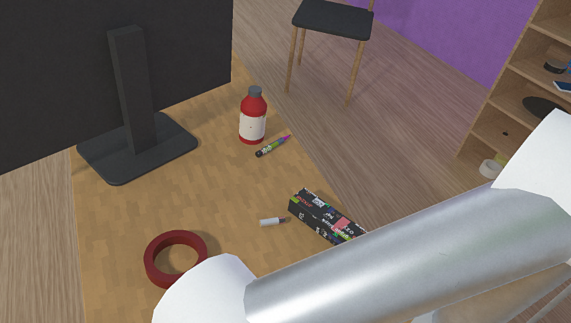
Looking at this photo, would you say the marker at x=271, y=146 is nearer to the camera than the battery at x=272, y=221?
No
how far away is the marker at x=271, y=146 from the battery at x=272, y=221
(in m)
0.222 meters
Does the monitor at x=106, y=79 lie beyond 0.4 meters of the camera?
Yes
